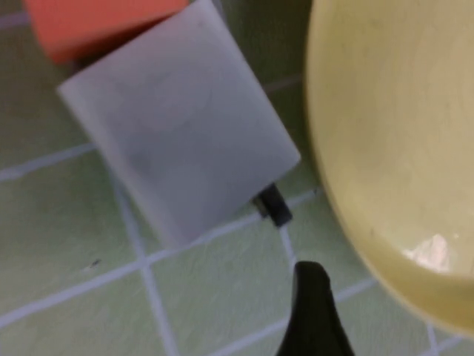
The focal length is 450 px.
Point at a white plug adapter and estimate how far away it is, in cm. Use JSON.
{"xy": [177, 122], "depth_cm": 11.3}
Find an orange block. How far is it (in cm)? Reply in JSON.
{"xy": [95, 22], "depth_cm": 10.1}
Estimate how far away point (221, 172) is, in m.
0.117
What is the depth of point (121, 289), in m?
0.139
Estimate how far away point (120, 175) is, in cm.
11.1
